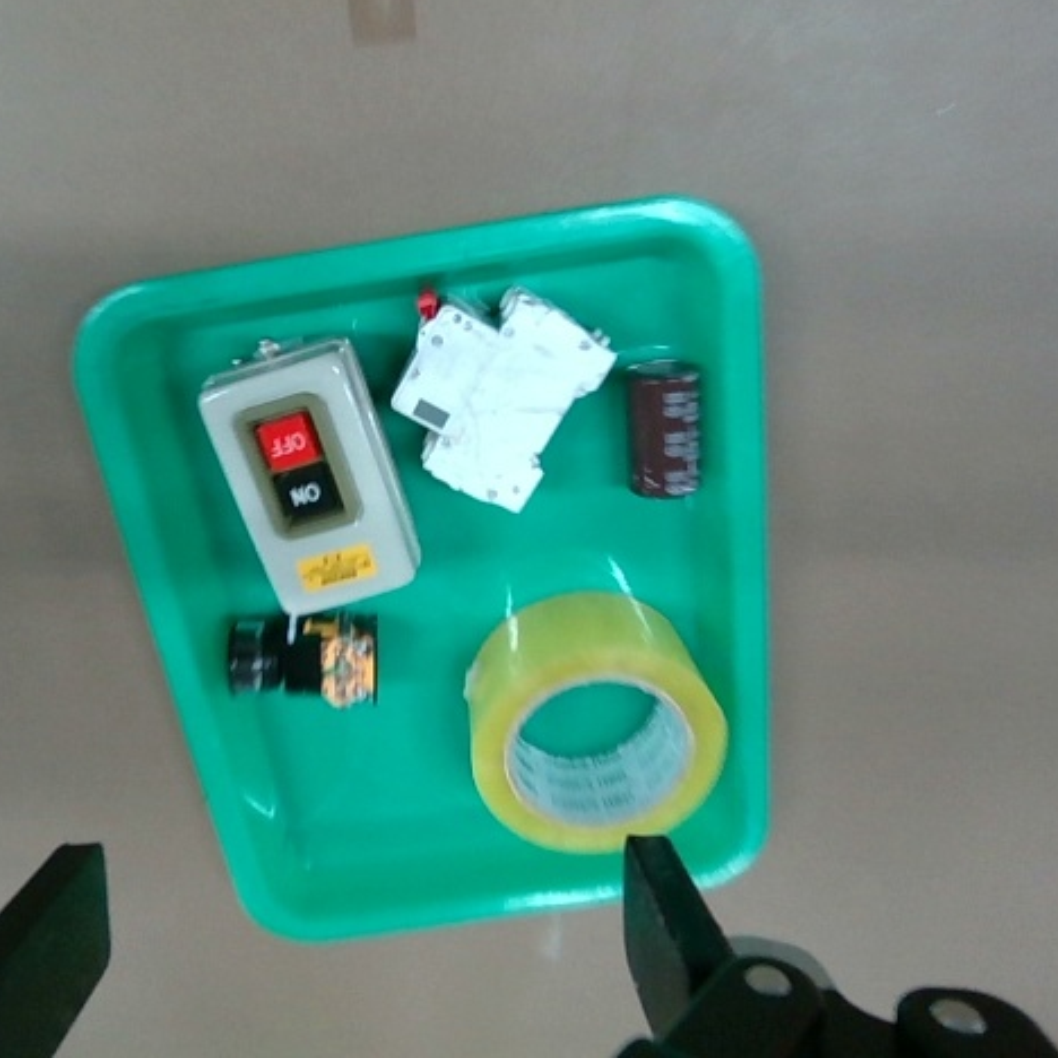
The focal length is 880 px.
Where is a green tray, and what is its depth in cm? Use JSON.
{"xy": [356, 826], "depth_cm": 45.6}
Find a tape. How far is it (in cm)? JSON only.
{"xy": [595, 720], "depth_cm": 43.3}
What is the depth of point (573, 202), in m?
0.339
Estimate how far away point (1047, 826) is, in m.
0.460
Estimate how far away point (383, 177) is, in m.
0.336
